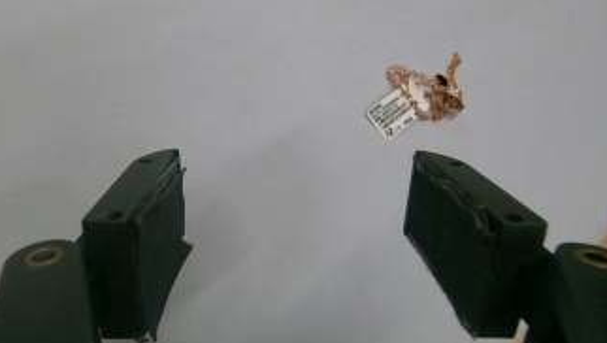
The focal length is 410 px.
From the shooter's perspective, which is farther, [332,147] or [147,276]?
[332,147]

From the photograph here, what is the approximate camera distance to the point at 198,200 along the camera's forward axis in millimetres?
134

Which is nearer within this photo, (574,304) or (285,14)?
(574,304)

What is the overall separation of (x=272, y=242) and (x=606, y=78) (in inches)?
9.08

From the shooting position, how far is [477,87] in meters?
0.208

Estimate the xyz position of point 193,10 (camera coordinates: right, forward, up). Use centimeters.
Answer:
(-4.4, 16.3, 6.4)

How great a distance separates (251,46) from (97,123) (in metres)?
0.068

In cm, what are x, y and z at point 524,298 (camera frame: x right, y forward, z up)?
(4.2, 8.0, -2.4)

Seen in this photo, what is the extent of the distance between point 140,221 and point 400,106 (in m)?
0.135

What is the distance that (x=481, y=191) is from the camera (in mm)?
88

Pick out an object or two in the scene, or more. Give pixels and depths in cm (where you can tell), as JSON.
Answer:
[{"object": "copper-coloured chain", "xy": [432, 89]}, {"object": "grey tabletop", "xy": [153, 57], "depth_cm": 14.8}]

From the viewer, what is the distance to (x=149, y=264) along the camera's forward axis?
7.9cm

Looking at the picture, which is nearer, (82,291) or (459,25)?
(82,291)

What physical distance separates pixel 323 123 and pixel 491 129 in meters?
0.087

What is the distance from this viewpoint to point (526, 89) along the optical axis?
221mm

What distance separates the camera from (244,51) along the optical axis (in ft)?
0.537

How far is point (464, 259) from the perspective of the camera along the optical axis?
0.085 m

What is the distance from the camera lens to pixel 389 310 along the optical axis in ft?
0.472
